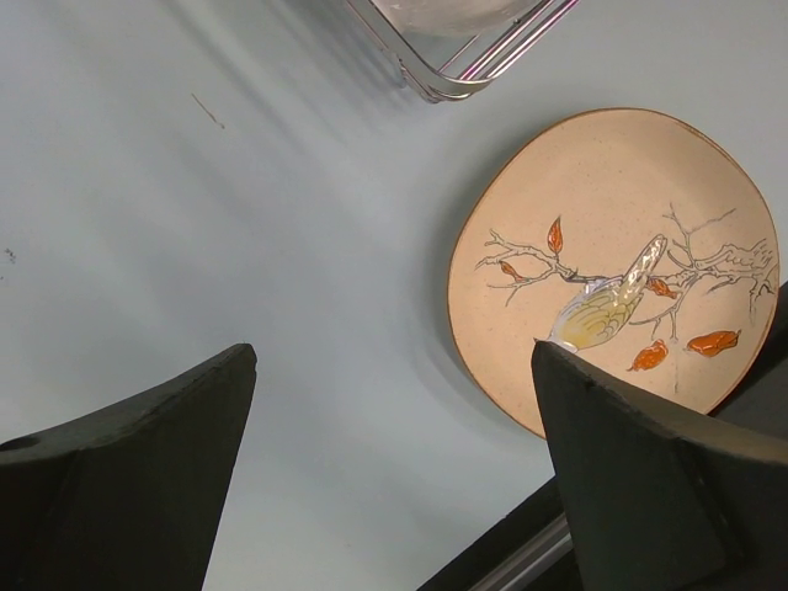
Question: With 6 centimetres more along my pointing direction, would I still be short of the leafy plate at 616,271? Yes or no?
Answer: yes

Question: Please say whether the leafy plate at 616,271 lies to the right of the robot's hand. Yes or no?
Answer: yes

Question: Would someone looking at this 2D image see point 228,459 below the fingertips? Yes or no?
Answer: yes

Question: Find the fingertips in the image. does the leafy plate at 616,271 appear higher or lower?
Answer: higher

